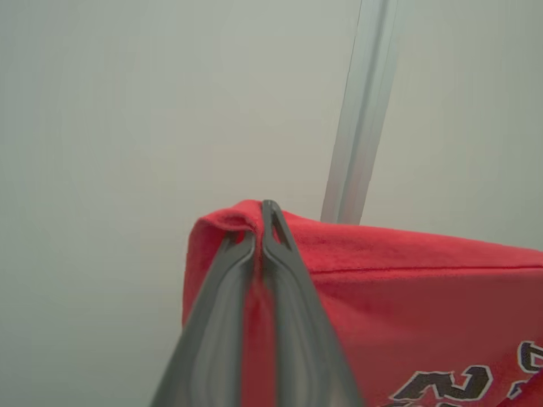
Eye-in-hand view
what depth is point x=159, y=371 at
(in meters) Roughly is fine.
About 0.41 m.

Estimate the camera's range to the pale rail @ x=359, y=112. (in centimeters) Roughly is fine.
About 36 cm.

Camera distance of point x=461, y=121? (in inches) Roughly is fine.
About 16 in.

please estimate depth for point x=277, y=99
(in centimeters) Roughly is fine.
About 33 cm.

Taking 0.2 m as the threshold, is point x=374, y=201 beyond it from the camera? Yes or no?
Yes.

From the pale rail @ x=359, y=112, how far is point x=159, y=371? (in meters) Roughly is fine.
About 0.47 m.

